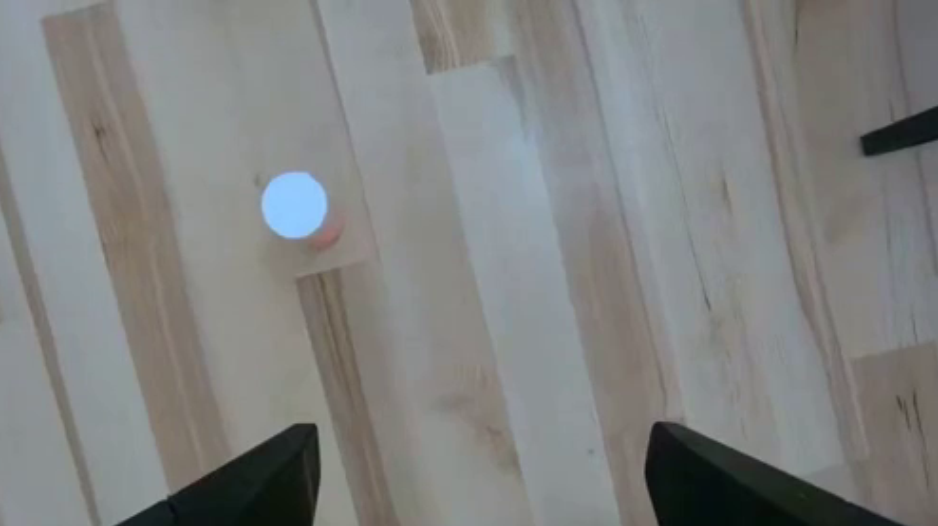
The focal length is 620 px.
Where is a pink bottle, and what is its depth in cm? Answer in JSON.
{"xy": [297, 206], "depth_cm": 24.4}
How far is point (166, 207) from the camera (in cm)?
30.5
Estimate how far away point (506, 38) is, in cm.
30.0
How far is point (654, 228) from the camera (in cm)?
30.7
